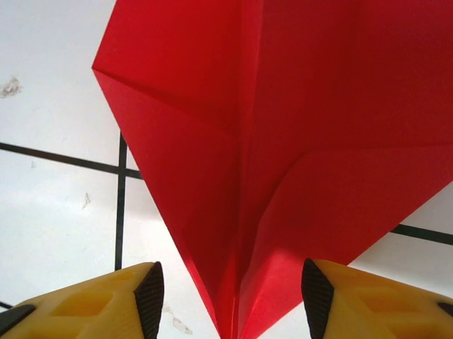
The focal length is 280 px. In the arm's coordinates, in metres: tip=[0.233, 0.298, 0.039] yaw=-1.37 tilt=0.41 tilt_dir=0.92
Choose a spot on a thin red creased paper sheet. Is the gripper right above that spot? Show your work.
Thin red creased paper sheet: at (287, 123)
Going straight down, the gripper lands at: (244, 252)
Gap right in the picture ≈ 0.015 m
Gap up in the picture ≈ 0.050 m
Picture right, in the arm's axes = (cos(yaw), sin(yaw)) = (cos(-1.37), sin(-1.37)) = (0.199, -0.980)
Picture up, in the arm's axes = (-sin(yaw), cos(yaw)) = (0.980, 0.199)
Move = gap right × picture right + gap up × picture up = 0.015 × (0.199, -0.980) + 0.050 × (0.980, 0.199) = (0.052, -0.005) m
New position = tip + move = (0.233, 0.298) + (0.052, -0.005) = (0.285, 0.293) m
Length of the move = √(0.052² + (-0.005)²) = 0.052 m
Lined up (within 0.02 m)? 0.052 ≥ 0.02, so no
